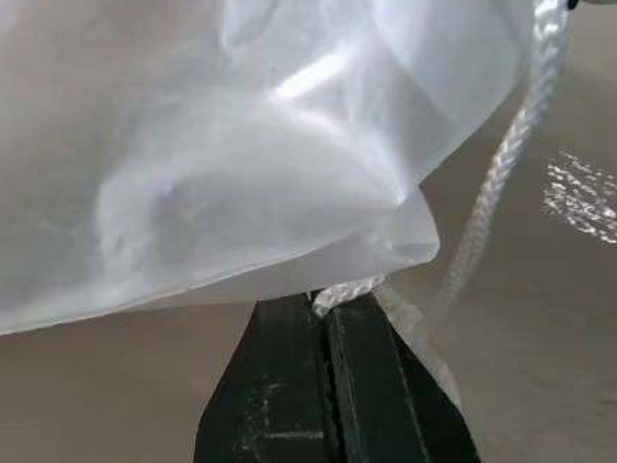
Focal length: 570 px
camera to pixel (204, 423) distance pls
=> approx. 6.3 cm
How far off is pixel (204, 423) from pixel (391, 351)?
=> approx. 2.4 cm
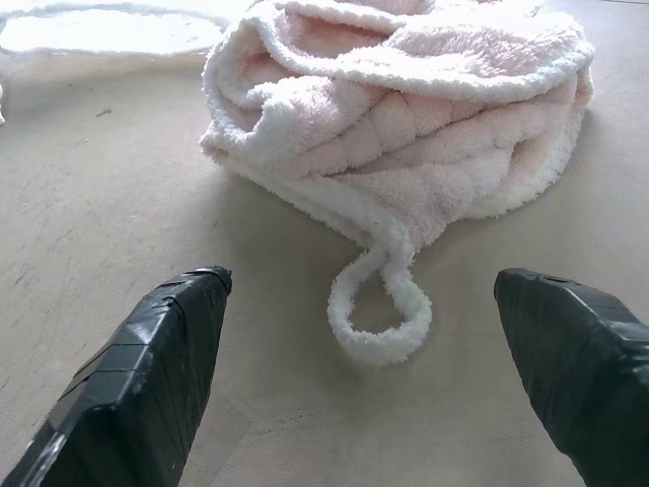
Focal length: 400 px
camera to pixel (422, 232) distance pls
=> approx. 13.1 cm
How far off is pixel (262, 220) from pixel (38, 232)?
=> approx. 9.8 cm
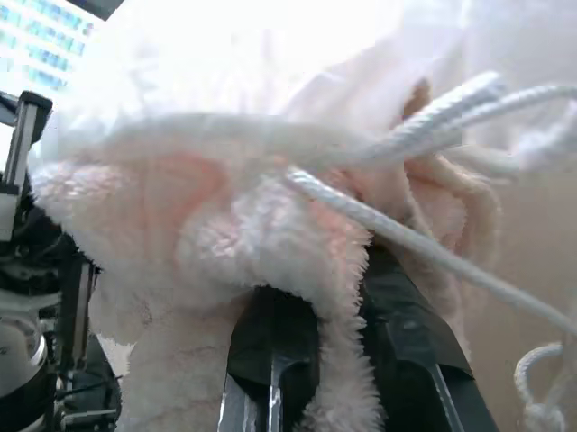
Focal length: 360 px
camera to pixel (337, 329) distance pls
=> approx. 6.0 cm
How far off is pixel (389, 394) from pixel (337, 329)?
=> approx. 1.3 cm
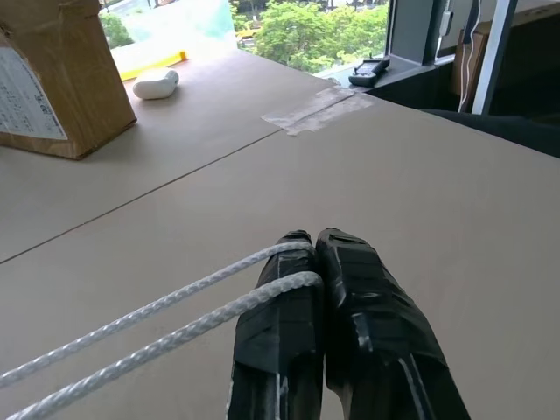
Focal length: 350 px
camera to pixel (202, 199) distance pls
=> approx. 24.2 cm
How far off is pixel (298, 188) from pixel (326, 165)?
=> approx. 3.4 cm
